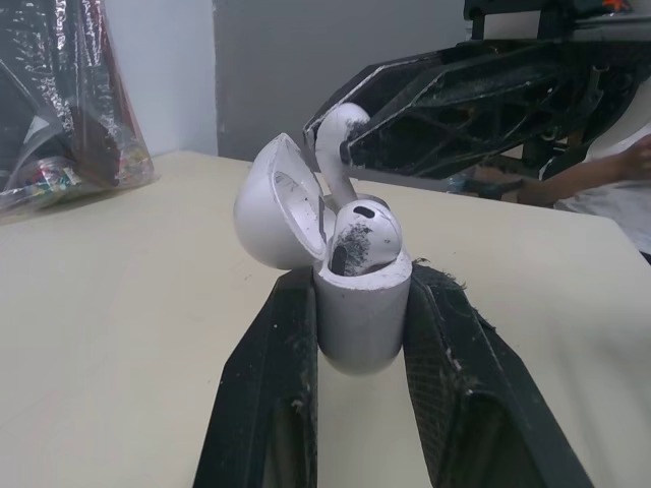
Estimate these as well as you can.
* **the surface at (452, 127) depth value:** 3.7 inches
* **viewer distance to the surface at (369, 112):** 4.0 inches
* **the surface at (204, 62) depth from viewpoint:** 32.5 inches
